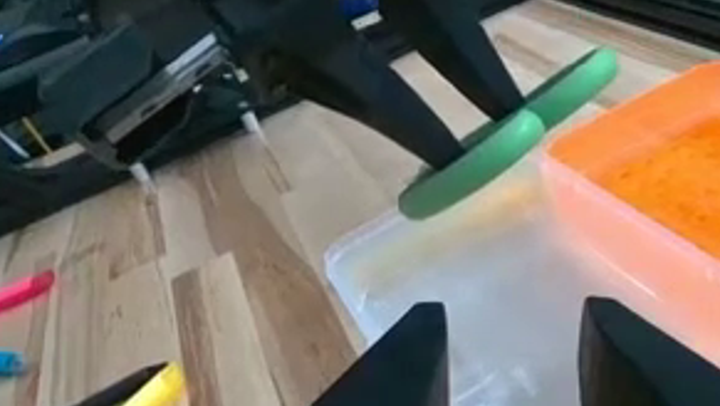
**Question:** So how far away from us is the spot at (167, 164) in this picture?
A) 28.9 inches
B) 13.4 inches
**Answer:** A

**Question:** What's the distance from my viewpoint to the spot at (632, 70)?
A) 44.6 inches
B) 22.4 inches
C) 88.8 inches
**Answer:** B

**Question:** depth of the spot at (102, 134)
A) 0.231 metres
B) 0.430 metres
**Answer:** A

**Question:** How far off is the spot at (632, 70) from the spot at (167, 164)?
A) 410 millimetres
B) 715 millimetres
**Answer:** A

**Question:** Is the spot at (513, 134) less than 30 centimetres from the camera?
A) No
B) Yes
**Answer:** B

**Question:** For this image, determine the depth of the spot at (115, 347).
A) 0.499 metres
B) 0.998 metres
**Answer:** A

